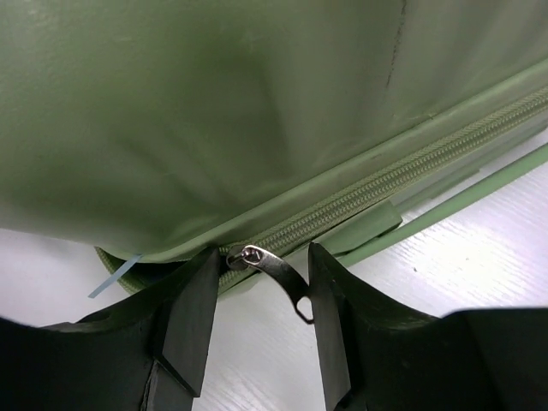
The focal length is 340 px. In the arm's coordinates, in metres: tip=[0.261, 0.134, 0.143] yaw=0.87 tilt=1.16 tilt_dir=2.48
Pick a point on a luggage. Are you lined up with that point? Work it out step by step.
Luggage: at (215, 102)
Going straight down, the gripper lands at: (264, 252)
Offset right in the image ≈ -0.003 m
Offset up in the image ≈ 0.030 m
Image right, in the arm's axes = (cos(yaw), sin(yaw)) = (cos(0.87), sin(0.87)) = (0.645, 0.764)
Image up, in the arm's axes = (-sin(yaw), cos(yaw)) = (-0.764, 0.645)
Move = offset right * image right + offset up * image up = -0.003 * (0.645, 0.764) + 0.030 * (-0.764, 0.645) = (-0.025, 0.017) m
Goal = tip + move = (0.261, 0.134) + (-0.025, 0.017) = (0.236, 0.151) m
Distance to move = sqrt((-0.025)^2 + 0.017^2) = 0.030 m
Lined up (within 0.02 m)? 0.030 >= 0.02, so no
